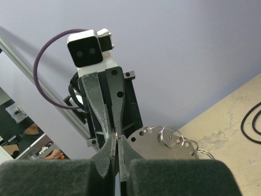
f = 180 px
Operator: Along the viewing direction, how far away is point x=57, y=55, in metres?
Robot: about 0.758 m
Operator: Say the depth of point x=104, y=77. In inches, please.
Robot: about 9.0 in
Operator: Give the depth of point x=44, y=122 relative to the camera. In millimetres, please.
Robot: about 1044 mm
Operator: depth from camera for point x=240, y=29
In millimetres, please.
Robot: about 662 mm
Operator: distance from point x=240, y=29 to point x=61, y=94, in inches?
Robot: about 30.3 in
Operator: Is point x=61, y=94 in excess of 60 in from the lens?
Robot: no
